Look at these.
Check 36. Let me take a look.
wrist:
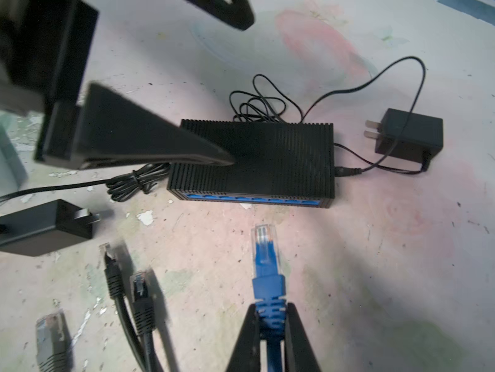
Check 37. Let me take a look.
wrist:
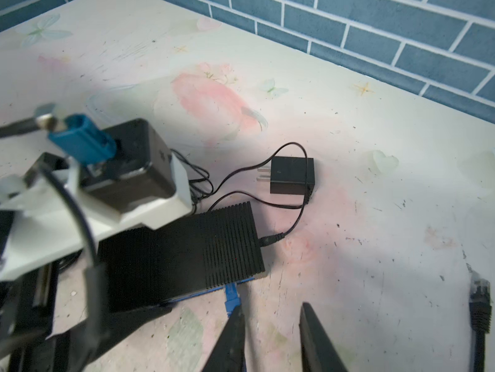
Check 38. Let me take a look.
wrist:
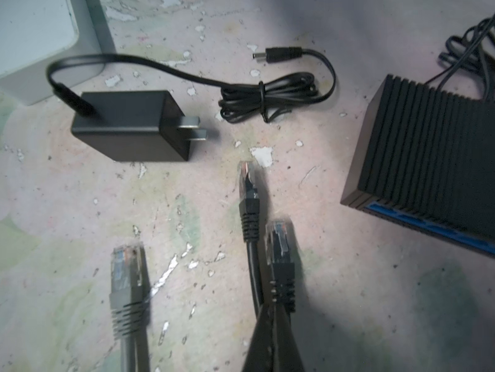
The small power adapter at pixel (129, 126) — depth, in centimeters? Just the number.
11.7
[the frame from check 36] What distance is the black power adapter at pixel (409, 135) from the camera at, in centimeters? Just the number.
17.5
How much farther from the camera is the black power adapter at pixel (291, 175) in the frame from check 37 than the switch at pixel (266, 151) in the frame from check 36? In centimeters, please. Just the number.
4.0
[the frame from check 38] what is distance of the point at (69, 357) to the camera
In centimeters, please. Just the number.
12.0
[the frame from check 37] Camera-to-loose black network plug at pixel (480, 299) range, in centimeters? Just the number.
16.2
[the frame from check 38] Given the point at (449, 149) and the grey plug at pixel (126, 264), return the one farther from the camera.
grey plug at pixel (126, 264)
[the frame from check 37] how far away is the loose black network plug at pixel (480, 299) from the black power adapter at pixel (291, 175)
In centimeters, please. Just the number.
20.2
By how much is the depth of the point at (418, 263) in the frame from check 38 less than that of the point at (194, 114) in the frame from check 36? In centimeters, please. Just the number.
15.3
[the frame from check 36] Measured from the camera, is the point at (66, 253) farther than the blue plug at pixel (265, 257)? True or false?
true
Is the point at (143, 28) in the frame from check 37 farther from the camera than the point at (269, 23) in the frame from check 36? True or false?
true
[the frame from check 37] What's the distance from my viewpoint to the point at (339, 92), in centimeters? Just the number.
32.6
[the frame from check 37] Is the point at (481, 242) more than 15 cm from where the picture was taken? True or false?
true
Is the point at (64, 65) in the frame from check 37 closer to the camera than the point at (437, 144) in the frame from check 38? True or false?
false
